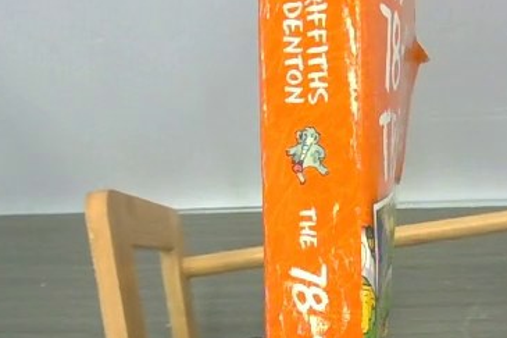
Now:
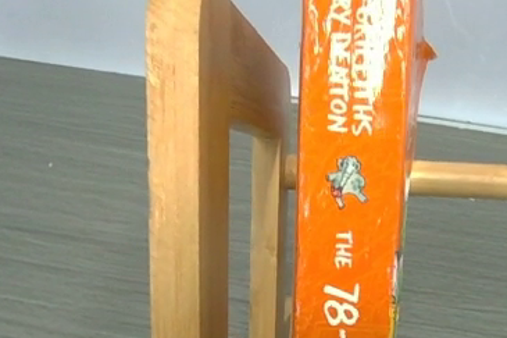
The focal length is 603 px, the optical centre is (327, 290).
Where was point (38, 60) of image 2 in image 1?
[24, 213]
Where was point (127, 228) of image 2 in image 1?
[101, 319]
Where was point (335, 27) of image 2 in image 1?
moved
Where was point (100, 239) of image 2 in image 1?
[84, 329]
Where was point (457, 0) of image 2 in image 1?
hidden
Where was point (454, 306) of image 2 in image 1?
hidden
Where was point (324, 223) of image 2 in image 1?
moved
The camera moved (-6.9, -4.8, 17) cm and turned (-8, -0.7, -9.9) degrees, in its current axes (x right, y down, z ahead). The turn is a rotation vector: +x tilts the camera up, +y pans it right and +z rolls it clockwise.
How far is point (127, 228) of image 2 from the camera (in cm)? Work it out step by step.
In image 1: (101, 319)
Lens distortion: small
Without the rotation = (101, 319) rotated by (8, 0.7, 9.9) degrees = (113, 196)
Disparity in y = 196 − 228 = -32 px
Pixels from centre = 196 − 290 = -94 px
Depth = (focal length × move down − pixels from centre × move ahead) / disparity = (603 × (-4.8) − (-94) × 17) / (-32) = (-2894.4 − (-1598)) / (-32) = -1296.4 / (-32) = 40.5 cm
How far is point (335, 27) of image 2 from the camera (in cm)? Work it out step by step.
In image 1: it moved, so can't triangulate
Depth by eye ≈ 12.0 cm
